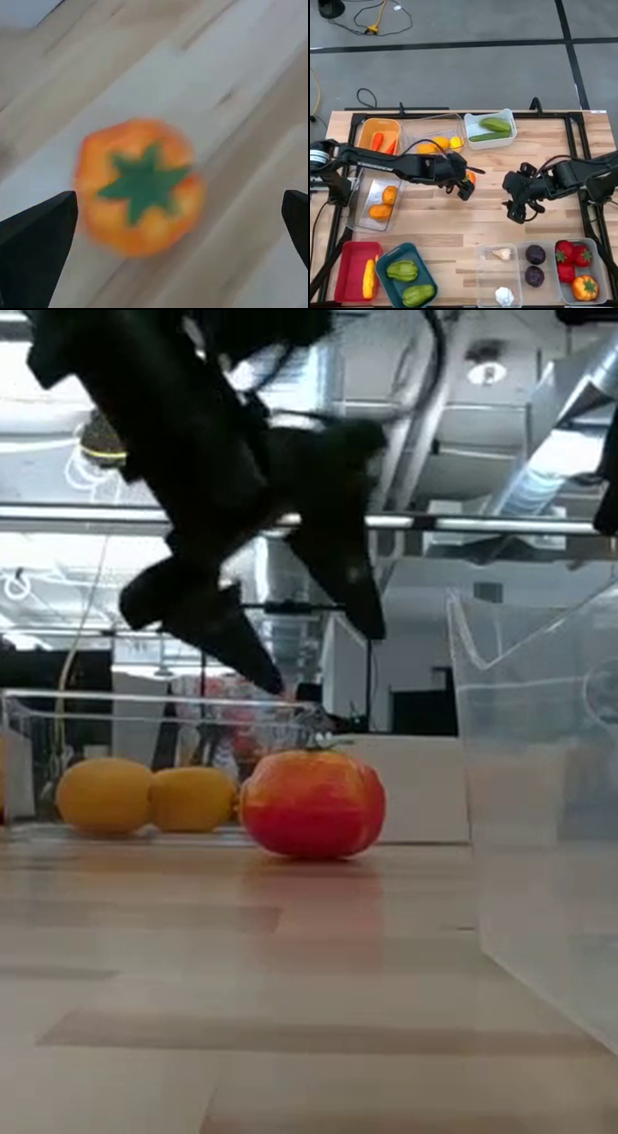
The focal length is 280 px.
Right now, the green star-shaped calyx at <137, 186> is 3.9 centimeters from the gripper tips.
